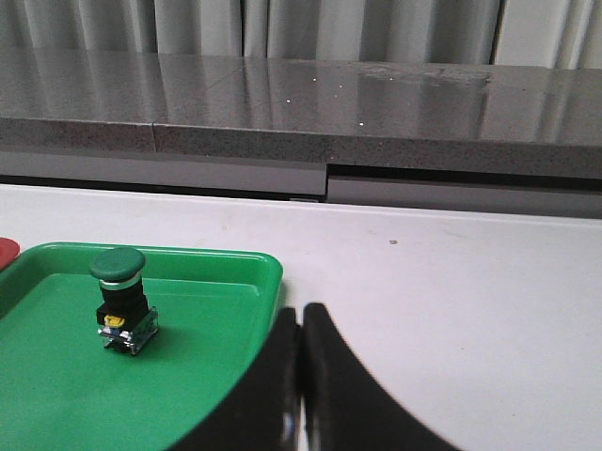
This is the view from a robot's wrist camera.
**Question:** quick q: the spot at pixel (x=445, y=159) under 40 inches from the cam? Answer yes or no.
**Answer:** Yes

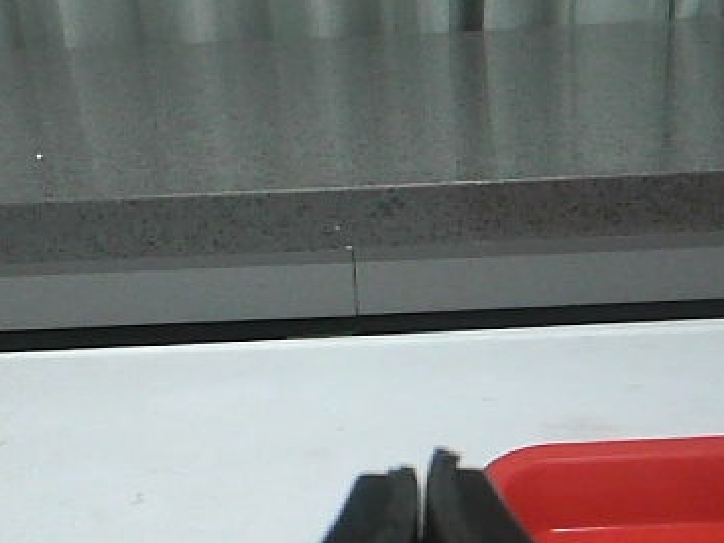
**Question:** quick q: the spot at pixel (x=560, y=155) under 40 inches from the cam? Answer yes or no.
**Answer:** Yes

